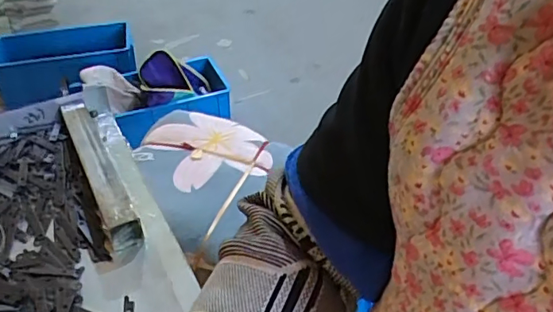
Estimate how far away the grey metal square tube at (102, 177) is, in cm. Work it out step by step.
Edge pixels: (80, 103), (131, 262)
Physical size ≈ 17.6 cm
Size in pixels = √((131 - 80)² + (262 - 103)²) = 167 px
Focal length ≈ 530 px
Depth = focal length × physical size / size in pixels = 530 × 17.6 / 167 = 55.9 cm
